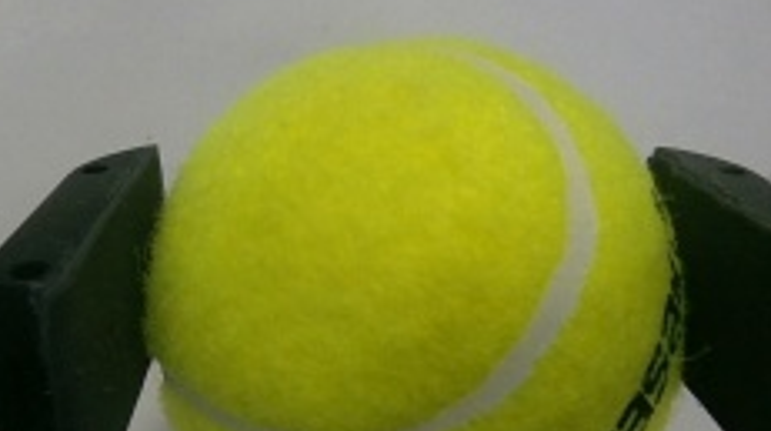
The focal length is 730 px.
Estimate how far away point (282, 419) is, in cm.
8.0
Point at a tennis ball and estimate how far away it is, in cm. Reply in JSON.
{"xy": [412, 302], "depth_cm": 7.7}
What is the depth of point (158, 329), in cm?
9.4
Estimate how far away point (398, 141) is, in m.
0.083
